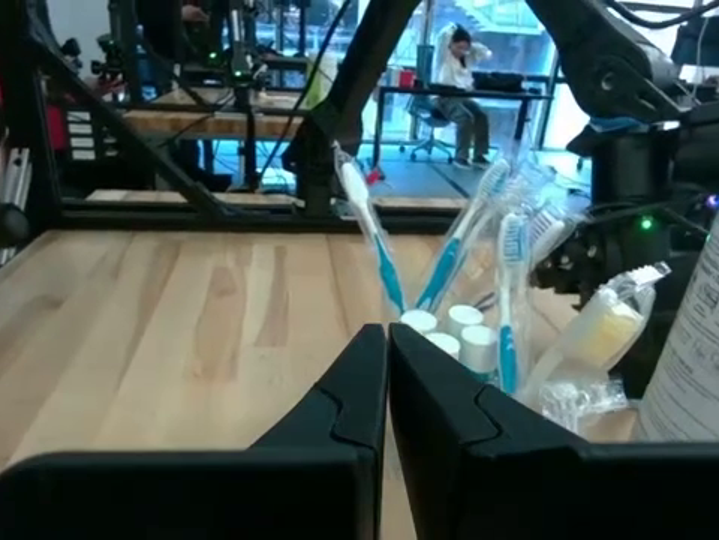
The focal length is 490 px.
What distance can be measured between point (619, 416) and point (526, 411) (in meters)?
0.365

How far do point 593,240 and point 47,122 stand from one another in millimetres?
625

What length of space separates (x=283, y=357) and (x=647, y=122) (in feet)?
1.099

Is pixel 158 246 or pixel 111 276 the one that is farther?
pixel 158 246

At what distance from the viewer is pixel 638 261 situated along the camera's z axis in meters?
0.349

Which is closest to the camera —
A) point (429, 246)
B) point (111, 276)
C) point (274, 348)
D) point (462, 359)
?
point (462, 359)

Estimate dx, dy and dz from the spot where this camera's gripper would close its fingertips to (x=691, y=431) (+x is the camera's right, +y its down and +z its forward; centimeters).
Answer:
(14.7, 5.8, 12.1)

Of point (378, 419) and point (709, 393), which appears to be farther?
point (709, 393)

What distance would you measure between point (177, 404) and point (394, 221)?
430 mm

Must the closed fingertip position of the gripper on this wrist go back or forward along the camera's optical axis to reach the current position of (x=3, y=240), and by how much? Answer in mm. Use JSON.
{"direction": "forward", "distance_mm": 172}

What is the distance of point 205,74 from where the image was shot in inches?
73.77

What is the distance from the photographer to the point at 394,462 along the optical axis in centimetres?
32.4

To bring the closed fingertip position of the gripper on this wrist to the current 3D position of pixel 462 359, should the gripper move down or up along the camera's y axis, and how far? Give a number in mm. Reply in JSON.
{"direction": "down", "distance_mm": 35}

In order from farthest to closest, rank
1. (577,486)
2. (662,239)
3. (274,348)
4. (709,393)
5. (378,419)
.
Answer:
(274,348), (662,239), (709,393), (378,419), (577,486)

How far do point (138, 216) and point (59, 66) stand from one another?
7.83 inches

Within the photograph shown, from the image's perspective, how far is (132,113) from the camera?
1560mm

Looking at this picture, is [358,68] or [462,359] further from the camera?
[358,68]

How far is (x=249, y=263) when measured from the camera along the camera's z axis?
1.919 feet

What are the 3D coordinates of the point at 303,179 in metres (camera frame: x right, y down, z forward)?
(-0.078, -0.125, 0.672)

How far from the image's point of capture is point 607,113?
0.368 meters

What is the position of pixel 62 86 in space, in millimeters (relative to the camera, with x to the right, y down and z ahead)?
(-355, -219, 566)

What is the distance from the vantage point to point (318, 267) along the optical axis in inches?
23.08

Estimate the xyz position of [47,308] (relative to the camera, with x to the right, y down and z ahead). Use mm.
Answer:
(-300, 37, 459)

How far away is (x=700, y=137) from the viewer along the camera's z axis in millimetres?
341

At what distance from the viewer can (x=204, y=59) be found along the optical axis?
73.16 inches

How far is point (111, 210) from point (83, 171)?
1.176 metres

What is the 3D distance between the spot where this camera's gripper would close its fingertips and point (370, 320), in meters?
0.377
